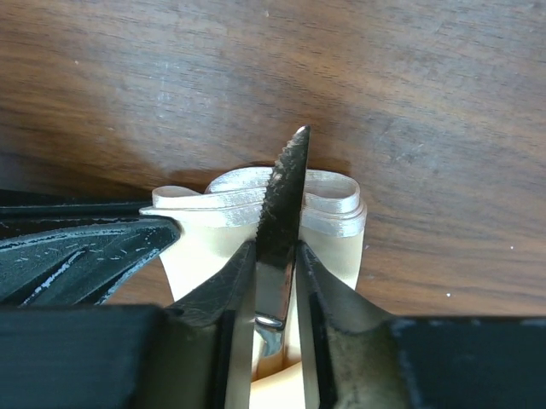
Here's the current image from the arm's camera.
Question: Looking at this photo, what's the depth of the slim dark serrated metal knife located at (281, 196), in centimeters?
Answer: 12.9 centimeters

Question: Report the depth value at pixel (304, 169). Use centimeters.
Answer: 12.4 centimeters

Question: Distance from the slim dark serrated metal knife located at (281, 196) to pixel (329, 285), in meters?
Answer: 0.046 meters

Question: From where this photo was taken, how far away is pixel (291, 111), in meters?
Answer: 0.121 meters

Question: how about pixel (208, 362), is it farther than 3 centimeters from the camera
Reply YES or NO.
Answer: YES

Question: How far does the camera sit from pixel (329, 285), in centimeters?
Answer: 9.4 centimeters

